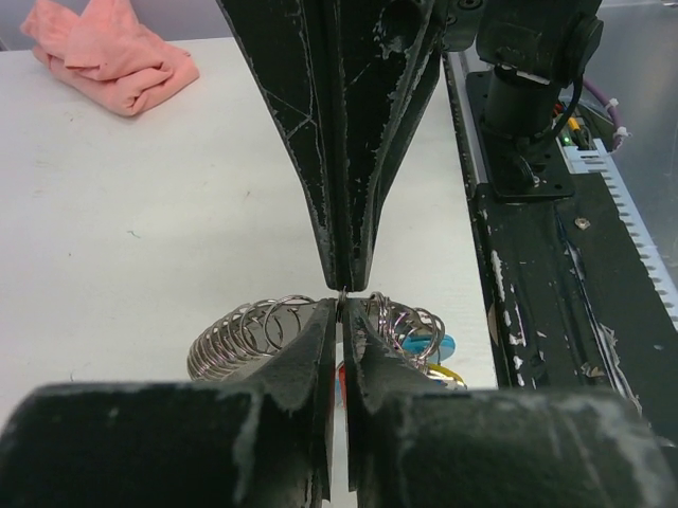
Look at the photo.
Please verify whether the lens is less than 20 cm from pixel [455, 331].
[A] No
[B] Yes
[A] No
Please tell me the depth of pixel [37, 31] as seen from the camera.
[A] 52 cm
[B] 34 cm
[A] 52 cm
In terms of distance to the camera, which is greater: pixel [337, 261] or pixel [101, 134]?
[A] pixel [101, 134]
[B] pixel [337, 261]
[A] pixel [101, 134]
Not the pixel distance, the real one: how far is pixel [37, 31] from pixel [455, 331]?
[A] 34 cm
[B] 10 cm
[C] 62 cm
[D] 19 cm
[C] 62 cm
